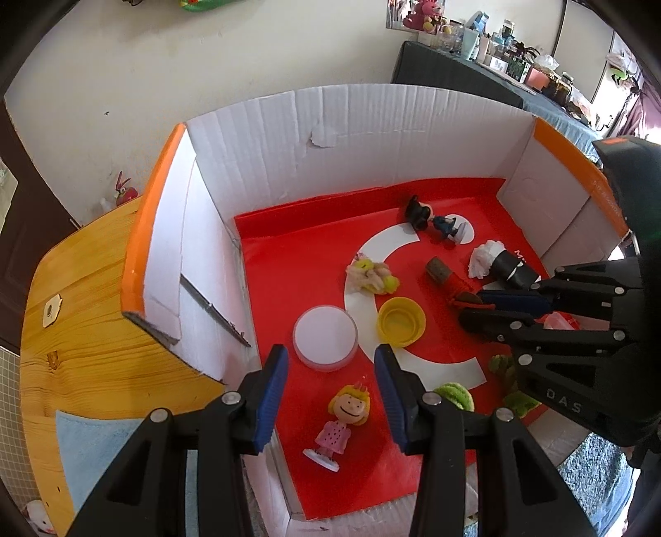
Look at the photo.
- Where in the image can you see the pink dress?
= (x=333, y=437)
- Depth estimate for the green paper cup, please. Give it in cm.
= no green paper cup in this image
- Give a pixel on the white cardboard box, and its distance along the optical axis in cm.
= (x=371, y=124), 13.5 cm
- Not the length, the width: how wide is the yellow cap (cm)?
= 3.0
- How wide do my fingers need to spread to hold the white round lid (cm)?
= 3.7
